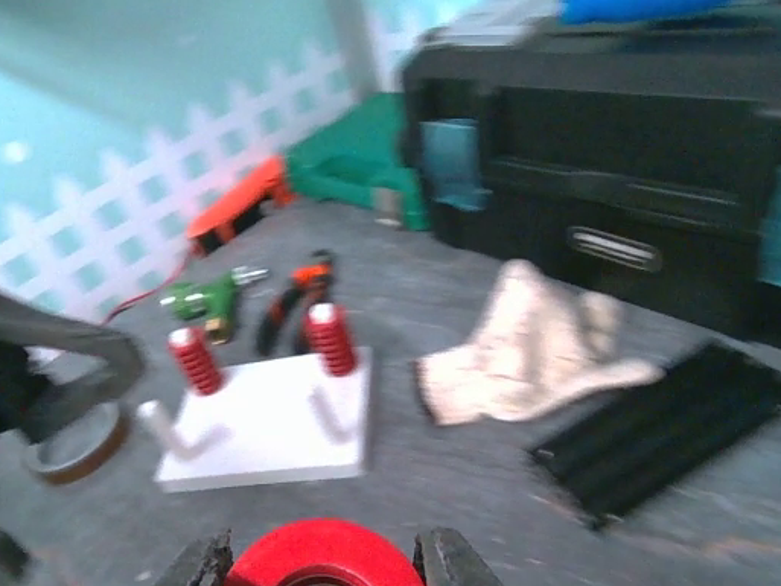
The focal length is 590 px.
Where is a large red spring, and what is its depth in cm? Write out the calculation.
Pixel: (184, 343)
Edges: (179, 329), (213, 392)
Span in pixels = sqrt((213 - 179)^2 + (392 - 329)^2) = 72 px
Real span ≈ 6.0 cm
Depth = focal length * real span / span in pixels = 590 * 6.0 / 72 = 49.2 cm
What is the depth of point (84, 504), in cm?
47.0
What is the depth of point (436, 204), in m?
0.534
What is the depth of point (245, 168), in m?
0.759
